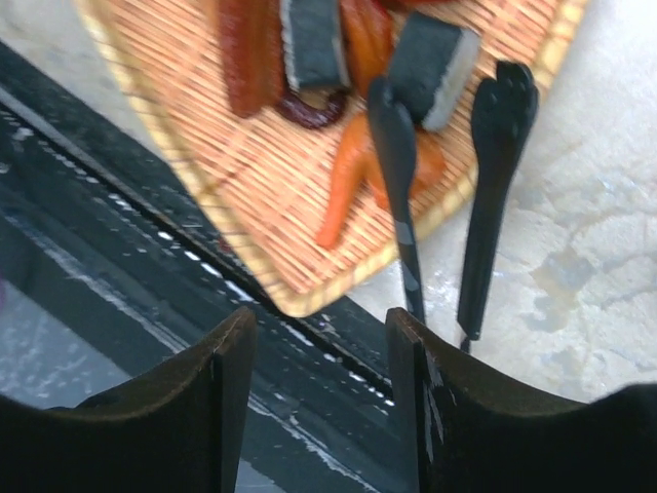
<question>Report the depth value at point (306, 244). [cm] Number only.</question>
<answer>22.8</answer>
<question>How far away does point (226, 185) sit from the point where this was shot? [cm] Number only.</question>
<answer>22.9</answer>
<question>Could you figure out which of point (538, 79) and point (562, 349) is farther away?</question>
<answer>point (562, 349)</answer>
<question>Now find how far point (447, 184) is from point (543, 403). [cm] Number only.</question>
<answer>14.5</answer>
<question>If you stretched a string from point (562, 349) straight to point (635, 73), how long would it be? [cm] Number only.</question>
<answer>14.1</answer>
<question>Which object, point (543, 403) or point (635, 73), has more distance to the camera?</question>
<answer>point (635, 73)</answer>
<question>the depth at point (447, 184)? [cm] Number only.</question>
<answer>20.4</answer>
